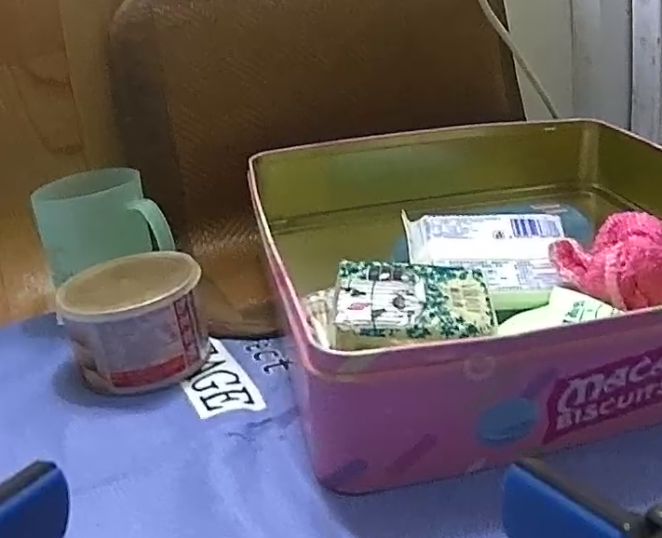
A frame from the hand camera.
What distance is the white barcode-printed tissue packet at 483,237 from the camera at? Give it in inches. No need to be exact. Use a full sentence.
=> The image puts the white barcode-printed tissue packet at 483,237 at a depth of 16 inches.
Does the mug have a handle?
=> Yes, the mug has a handle.
i need the depth for the pale green plastic mug at 97,221
Give it in inches. No need to be exact. Use a full sentence.
=> The camera's distance to the pale green plastic mug at 97,221 comes out to 17 inches.
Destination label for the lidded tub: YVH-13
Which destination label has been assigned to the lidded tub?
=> The lidded tub has been assigned the destination label YVH-13.
Find the depth of the spot at 48,179. Give it in inches. No need to be exact. Use a full sentence.
=> The range from the camera to the spot at 48,179 is 21 inches.
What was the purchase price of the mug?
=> The photo does not allow me to tell what the mug cost.
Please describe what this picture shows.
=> The picture shows an open pink biscuit tin holding packets and a bright pink item, beside a lidded tub and a pale green mug on a blue cloth, with a brown panel behind them and blue gripper tips at the lower edge.
Measure the straight-line distance from the white barcode-printed tissue packet at 483,237 to the spot at 547,107. Give it in inches. No need to be exact. Use a full sentence.
=> A string stretched from the white barcode-printed tissue packet at 483,237 to the spot at 547,107 would measure 14 inches.
